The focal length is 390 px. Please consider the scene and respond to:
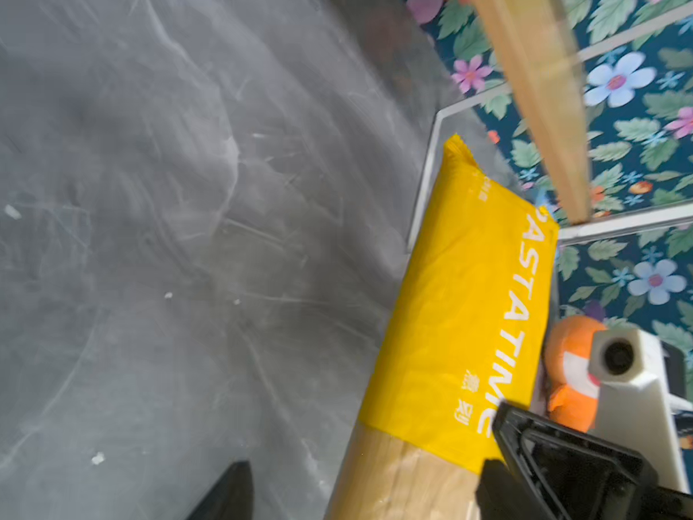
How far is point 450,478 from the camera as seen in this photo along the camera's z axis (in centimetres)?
16.3

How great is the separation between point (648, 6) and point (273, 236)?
1.762 feet

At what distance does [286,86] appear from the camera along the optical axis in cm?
29.5

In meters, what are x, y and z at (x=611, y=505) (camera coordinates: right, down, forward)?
(0.129, 0.112, 0.177)

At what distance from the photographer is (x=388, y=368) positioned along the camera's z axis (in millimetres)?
176

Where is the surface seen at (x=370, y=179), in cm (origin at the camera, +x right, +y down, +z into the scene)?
(2.2, -6.9, 35.4)

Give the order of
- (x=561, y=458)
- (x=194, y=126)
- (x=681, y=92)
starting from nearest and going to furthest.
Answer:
1. (x=561, y=458)
2. (x=194, y=126)
3. (x=681, y=92)

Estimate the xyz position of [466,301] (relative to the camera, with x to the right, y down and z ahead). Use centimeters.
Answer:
(6.0, 1.9, 18.8)

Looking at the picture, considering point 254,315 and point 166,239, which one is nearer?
point 166,239

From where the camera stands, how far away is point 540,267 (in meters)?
0.207

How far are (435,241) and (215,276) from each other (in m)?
0.127

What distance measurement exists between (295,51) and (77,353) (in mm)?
245

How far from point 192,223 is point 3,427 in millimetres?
114

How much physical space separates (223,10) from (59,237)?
0.575ft

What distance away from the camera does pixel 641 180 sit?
694mm

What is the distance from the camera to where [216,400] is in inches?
8.58

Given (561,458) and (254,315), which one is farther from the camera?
(254,315)

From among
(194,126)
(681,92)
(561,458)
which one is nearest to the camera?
(561,458)

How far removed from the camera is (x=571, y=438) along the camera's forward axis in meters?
0.185

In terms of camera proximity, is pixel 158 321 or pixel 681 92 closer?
pixel 158 321

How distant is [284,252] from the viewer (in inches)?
10.58

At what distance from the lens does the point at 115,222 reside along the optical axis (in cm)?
19.6

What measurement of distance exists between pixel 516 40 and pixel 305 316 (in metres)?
0.202
